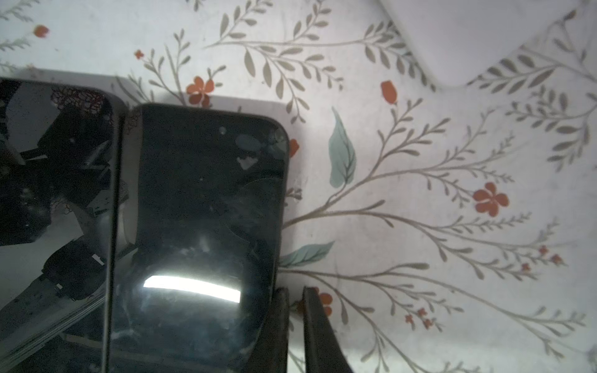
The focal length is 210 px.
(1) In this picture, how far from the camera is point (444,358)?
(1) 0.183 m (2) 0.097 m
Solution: 2
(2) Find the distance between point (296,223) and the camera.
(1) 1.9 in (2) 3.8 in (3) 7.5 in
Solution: 2
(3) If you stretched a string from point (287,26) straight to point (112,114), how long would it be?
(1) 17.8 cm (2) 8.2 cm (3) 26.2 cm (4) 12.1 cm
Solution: 2
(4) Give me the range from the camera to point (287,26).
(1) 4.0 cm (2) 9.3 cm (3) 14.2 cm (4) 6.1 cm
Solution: 2
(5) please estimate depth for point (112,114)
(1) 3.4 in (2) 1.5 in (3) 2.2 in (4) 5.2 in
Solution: 1
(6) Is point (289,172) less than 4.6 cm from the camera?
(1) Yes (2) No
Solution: 2
